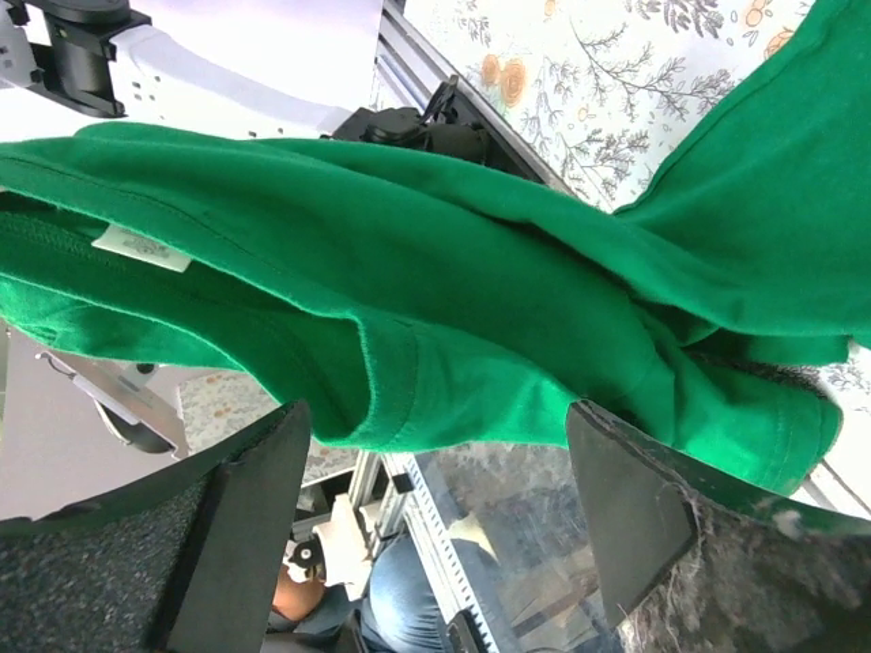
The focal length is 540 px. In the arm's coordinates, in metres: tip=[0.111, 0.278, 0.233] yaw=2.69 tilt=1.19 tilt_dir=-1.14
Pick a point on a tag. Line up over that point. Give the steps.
Tag: at (119, 241)
Going straight down, the gripper lands at: (821, 328)
Gap right in the image ≈ -0.092 m
Gap up in the image ≈ 0.041 m
Image right, in the arm's axes = (cos(yaw), sin(yaw)) = (cos(2.69), sin(2.69)) = (-0.900, 0.436)
Image up, in the arm's axes = (-sin(yaw), cos(yaw)) = (-0.436, -0.900)
Move = gap right × image right + gap up × image up = -0.092 × (-0.900, 0.436) + 0.041 × (-0.436, -0.900) = (0.065, -0.077) m
Goal = tip + move = (0.111, 0.278) + (0.065, -0.077) = (0.176, 0.201) m
Distance to move = √(0.065² + (-0.077)²) = 0.101 m
Already lined up (within 0.02 m)? 0.101 ≥ 0.02, so no
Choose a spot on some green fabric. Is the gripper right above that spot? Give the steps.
Green fabric: at (440, 299)
Going straight down, the gripper lands at: (821, 328)
Gap right in the image ≈ -0.067 m
Gap up in the image ≈ 0.014 m
Image right, in the arm's axes = (cos(yaw), sin(yaw)) = (cos(2.69), sin(2.69)) = (-0.900, 0.436)
Image up, in the arm's axes = (-sin(yaw), cos(yaw)) = (-0.436, -0.900)
Move = gap right × image right + gap up × image up = -0.067 × (-0.900, 0.436) + 0.014 × (-0.436, -0.900) = (0.054, -0.042) m
Goal = tip + move = (0.111, 0.278) + (0.054, -0.042) = (0.165, 0.236) m
Distance to move = √(0.054² + (-0.042)²) = 0.068 m
Lined up (within 0.02 m)? 0.068 ≥ 0.02, so no
